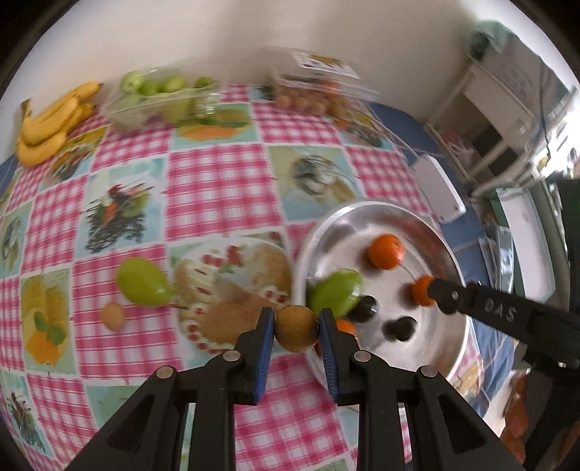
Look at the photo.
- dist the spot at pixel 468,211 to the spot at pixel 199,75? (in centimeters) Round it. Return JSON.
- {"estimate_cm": 58}
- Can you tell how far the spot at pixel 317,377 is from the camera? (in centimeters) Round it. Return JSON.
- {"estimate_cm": 15}
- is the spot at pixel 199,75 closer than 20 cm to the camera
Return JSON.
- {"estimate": false}
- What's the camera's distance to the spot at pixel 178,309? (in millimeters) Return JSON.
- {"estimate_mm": 174}
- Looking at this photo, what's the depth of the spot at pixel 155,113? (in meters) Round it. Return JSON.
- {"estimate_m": 0.21}
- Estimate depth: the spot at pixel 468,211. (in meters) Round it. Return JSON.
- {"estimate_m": 0.36}
